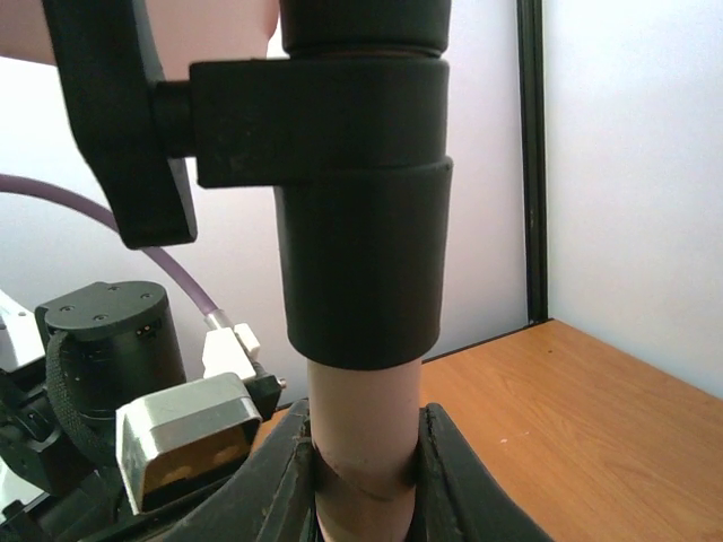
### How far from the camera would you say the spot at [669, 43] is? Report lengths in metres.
0.543 m.

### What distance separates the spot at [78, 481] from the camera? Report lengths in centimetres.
26.0 cm.

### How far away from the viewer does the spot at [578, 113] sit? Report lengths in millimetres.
700 mm.

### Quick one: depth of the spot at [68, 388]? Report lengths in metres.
0.216 m.

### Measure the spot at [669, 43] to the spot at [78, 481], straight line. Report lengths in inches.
29.2 in.

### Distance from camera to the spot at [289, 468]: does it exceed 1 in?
Yes.

